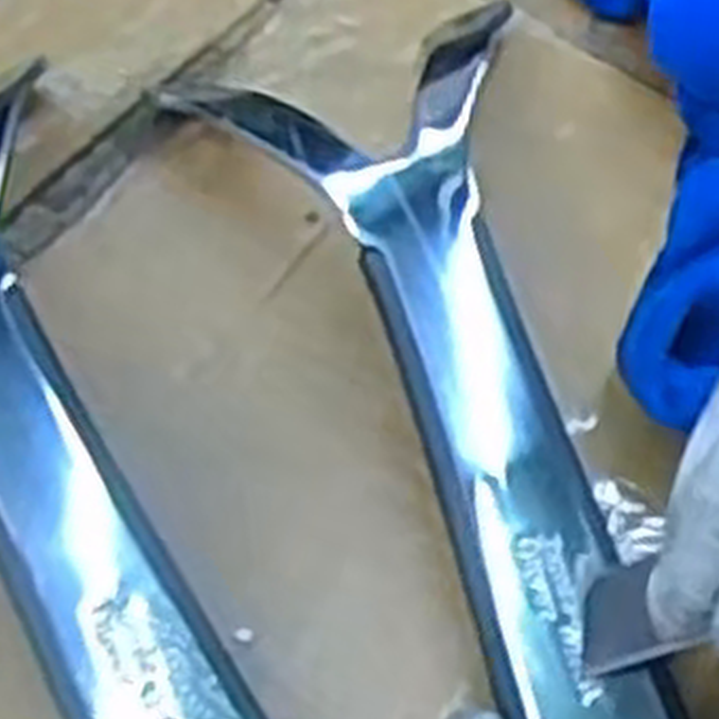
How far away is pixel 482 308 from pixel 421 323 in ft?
0.043

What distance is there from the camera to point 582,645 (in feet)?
1.005

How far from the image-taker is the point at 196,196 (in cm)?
38.3

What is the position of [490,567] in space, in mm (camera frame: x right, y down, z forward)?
(26, 41, 311)

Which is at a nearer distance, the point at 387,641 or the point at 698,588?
the point at 698,588

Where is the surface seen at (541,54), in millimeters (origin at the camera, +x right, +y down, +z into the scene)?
(46, -76, 403)

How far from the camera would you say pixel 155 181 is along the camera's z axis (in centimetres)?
38.5

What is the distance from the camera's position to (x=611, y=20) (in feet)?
1.329

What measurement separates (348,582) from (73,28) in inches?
6.32

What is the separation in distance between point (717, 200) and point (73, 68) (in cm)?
16.2

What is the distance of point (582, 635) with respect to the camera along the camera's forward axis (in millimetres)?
307

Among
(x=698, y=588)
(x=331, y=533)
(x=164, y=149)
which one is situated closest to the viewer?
(x=698, y=588)

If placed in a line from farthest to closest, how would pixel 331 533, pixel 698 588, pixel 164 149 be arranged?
pixel 164 149
pixel 331 533
pixel 698 588

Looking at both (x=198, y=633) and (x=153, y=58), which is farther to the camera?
(x=153, y=58)

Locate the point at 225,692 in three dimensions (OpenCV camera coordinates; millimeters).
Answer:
(-25, 63, 306)

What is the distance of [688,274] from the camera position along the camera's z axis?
333 mm

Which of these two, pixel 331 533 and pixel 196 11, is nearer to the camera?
pixel 331 533

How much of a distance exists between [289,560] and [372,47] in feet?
0.446

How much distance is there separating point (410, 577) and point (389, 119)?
4.54 inches

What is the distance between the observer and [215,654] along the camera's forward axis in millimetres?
310

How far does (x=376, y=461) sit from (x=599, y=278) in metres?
0.068

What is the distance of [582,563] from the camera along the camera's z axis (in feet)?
1.022

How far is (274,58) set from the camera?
40.3 centimetres
